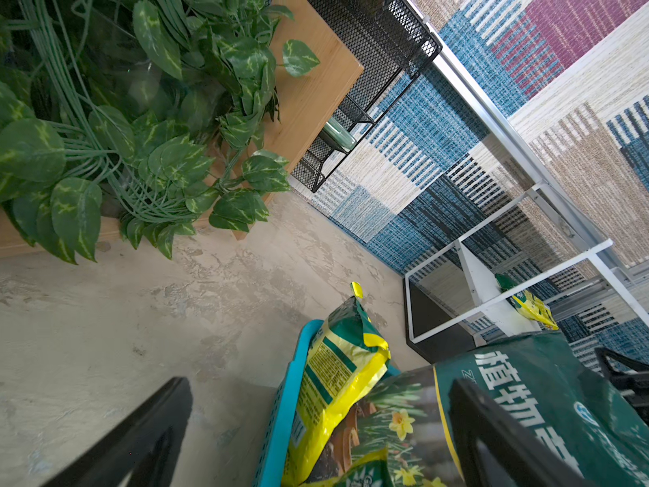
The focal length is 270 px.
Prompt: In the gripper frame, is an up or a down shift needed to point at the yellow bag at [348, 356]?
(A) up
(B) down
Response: B

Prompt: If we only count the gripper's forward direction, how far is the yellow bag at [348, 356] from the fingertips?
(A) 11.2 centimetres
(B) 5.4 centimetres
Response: A

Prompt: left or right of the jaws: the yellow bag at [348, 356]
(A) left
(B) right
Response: B

